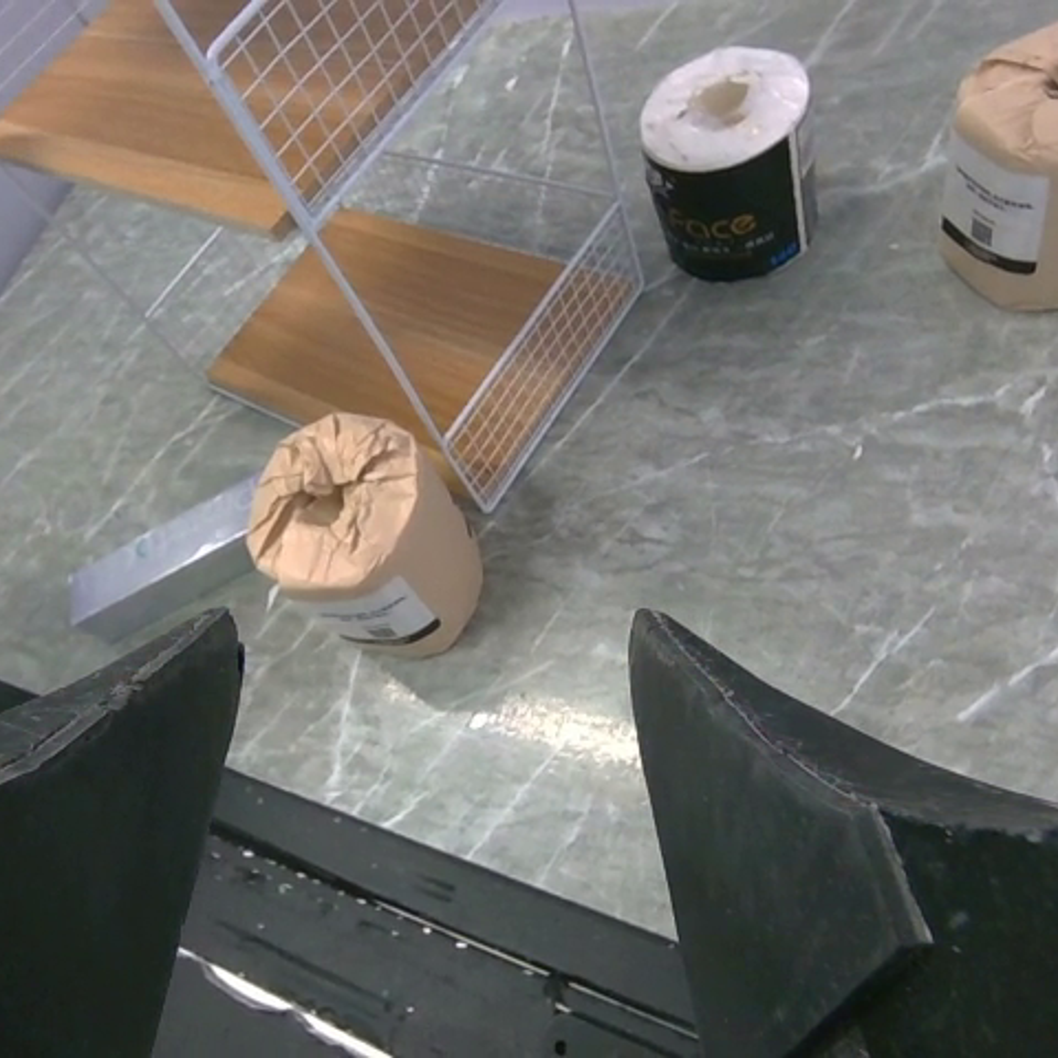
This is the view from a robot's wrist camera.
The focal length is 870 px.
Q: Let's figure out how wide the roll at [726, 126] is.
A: approximately 3.9 inches
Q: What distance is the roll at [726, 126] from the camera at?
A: approximately 19.7 inches
